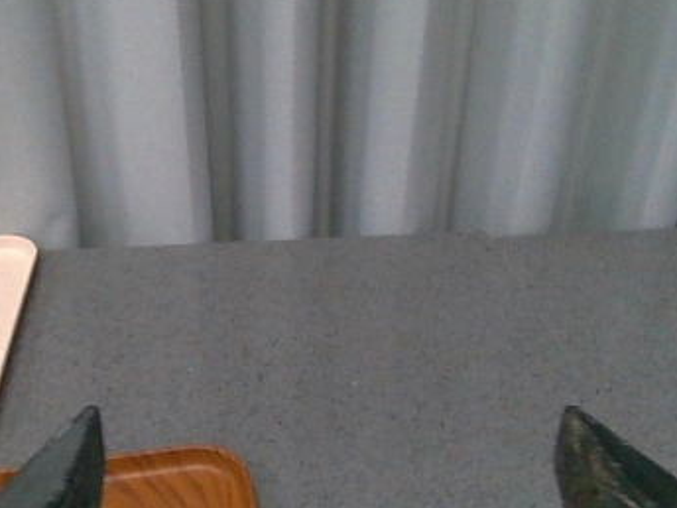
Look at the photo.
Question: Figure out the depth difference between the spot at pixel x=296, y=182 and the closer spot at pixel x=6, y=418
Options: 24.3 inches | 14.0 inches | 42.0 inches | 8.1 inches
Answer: 8.1 inches

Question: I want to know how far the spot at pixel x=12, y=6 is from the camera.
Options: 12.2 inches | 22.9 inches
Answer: 22.9 inches

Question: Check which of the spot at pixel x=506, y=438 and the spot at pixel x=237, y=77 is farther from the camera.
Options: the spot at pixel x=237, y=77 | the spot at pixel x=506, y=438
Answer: the spot at pixel x=237, y=77

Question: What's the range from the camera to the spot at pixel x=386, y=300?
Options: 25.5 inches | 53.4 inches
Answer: 25.5 inches

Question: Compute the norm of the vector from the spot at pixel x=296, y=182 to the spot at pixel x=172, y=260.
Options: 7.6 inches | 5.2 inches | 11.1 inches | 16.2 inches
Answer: 5.2 inches

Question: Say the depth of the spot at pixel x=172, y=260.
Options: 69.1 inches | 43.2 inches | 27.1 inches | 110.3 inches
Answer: 27.1 inches

